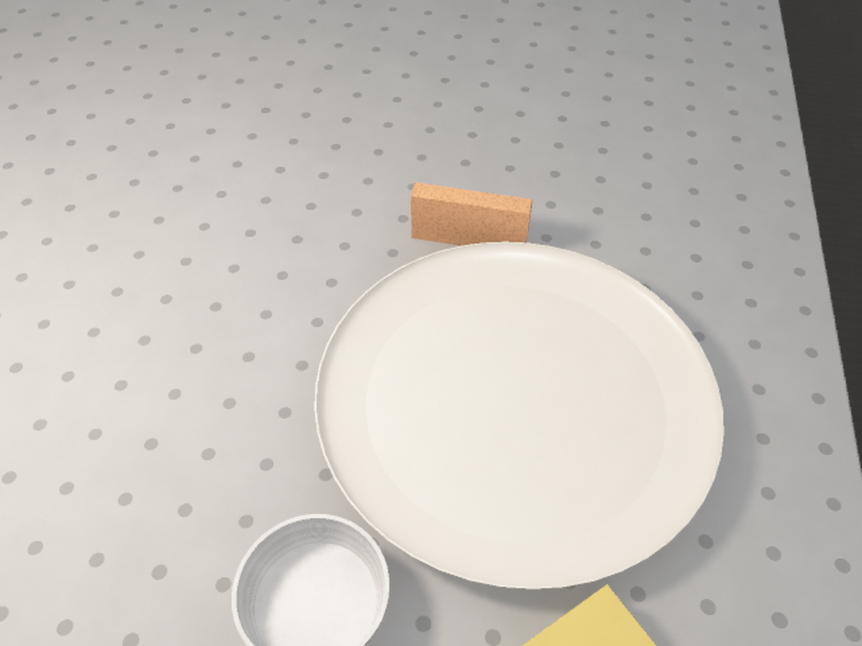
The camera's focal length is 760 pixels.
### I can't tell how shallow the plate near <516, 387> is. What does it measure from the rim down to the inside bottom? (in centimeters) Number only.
1.6

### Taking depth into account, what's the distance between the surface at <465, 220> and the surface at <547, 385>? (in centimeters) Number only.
15.4

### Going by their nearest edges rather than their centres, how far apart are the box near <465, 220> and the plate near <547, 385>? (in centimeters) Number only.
0.4

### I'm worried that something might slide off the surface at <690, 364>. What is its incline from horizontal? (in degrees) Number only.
28

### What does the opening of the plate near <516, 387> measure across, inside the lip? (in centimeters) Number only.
27.5

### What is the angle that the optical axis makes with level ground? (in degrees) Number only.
52

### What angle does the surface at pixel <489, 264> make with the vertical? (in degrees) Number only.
68

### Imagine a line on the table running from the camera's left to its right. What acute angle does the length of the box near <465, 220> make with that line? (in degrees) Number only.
12

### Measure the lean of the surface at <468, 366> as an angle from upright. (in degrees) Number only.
90

